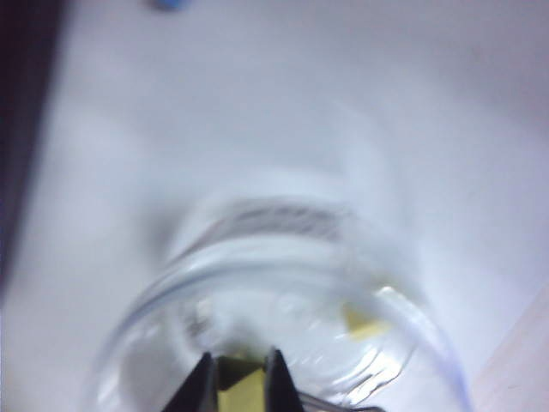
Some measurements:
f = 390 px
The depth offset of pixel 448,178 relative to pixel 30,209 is -2.5 cm.
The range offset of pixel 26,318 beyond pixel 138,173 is 2.9 cm.
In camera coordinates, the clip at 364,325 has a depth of 15.7 cm.
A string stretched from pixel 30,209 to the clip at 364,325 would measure 14.4 cm.
